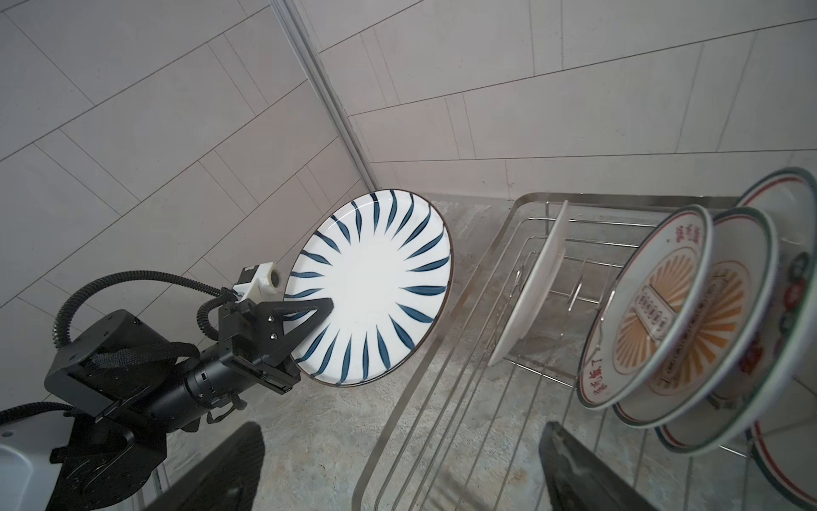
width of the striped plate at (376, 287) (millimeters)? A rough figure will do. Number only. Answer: 206
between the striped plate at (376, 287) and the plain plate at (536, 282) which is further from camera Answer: striped plate
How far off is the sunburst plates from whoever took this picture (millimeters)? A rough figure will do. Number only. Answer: 252
